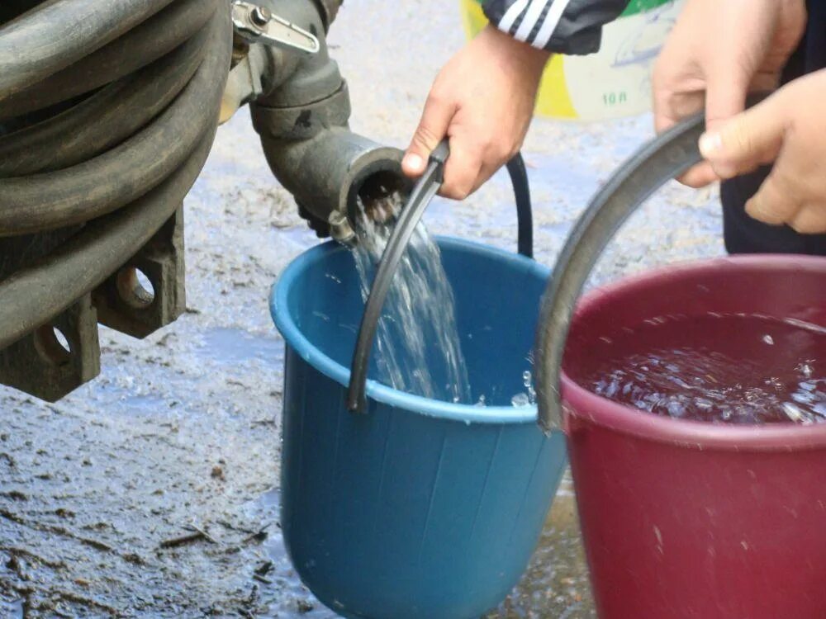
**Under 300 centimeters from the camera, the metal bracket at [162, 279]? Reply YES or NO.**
YES.

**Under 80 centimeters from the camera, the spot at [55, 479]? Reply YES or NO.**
NO.

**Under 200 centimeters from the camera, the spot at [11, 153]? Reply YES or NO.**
YES.

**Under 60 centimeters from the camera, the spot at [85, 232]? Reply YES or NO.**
NO.

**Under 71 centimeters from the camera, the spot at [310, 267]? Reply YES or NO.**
NO.

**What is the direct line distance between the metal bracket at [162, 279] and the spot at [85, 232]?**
5.5 inches.

